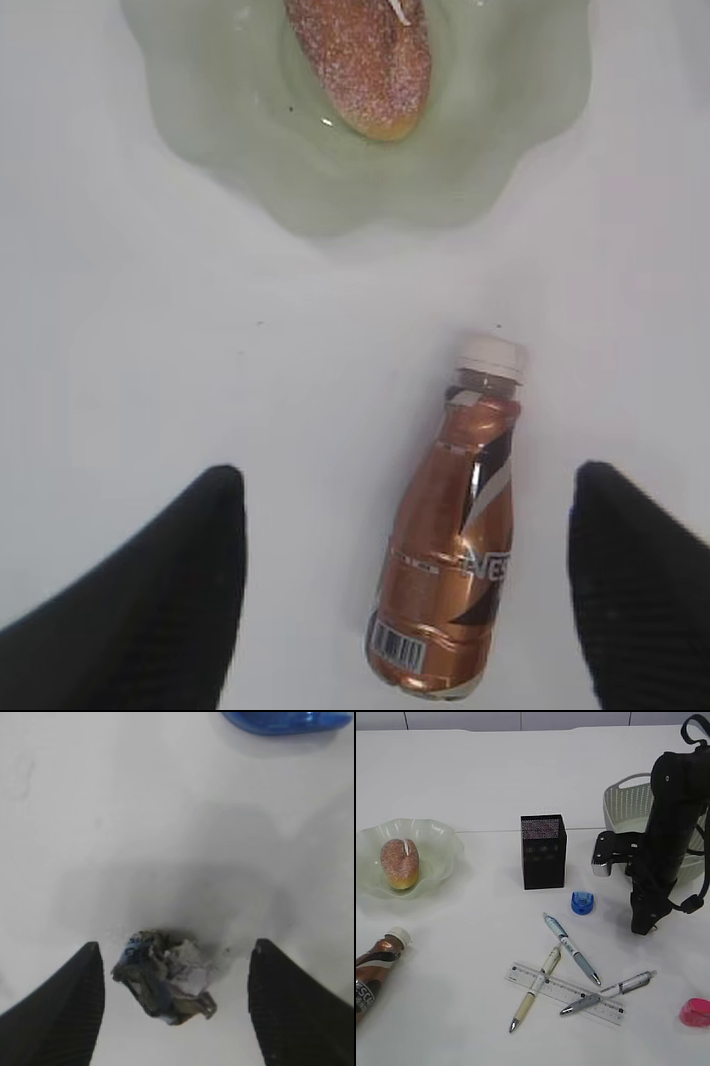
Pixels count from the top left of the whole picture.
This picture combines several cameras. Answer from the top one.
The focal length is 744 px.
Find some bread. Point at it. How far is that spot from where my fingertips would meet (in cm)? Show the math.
Where the fingertips would meet: at (408, 518), depth ~ 12.0 cm
Bread: at (357, 50), depth ~ 33.9 cm
Ahead = object depth - fingertip depth = 33.9 - 12.0 = 21.9 cm
Right of the fingertips ~ -1.9 cm
Down from the fingertips ~ -15.4 cm
Total distance = sqrt(ahead**2 + right**2 + down**2) = sqrt(21.9**2 + (-1.9)**2 + (-15.4)**2) = 26.8 cm
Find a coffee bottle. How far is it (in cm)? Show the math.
Position in the image: (457, 549)
Edges: (400, 504), (511, 529)
Apparent span = sqrt((511 - 400)**2 + (529 - 504)**2) = 114 px
Actual span ~ 5.4 cm
Distance = focal length * actual span / apparent span = 744 * 5.4 / 114 = 35.2 cm
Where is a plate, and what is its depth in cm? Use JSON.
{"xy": [517, 104], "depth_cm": 36.7}
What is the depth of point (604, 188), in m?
0.40
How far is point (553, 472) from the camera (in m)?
0.39
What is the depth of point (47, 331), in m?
0.39
